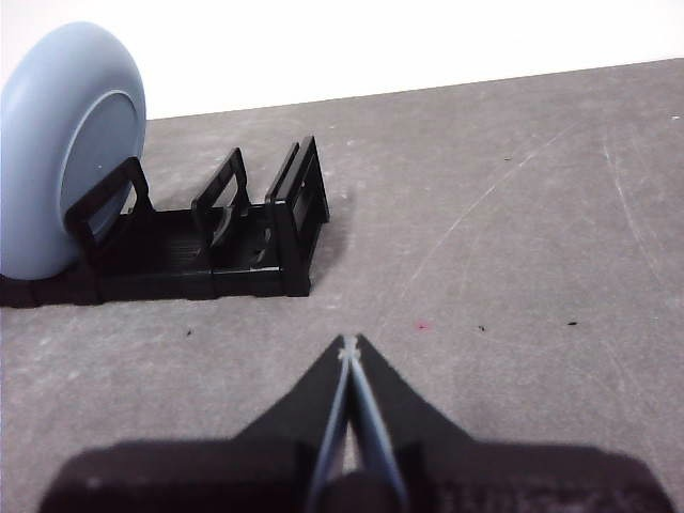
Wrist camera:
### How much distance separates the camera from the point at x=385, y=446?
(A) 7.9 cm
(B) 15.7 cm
A

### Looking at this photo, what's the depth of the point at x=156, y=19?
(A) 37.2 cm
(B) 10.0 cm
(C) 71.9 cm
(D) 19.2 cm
C

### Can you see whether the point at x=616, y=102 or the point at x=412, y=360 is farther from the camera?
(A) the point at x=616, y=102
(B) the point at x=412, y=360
A

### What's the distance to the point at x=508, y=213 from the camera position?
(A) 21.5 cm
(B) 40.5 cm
B

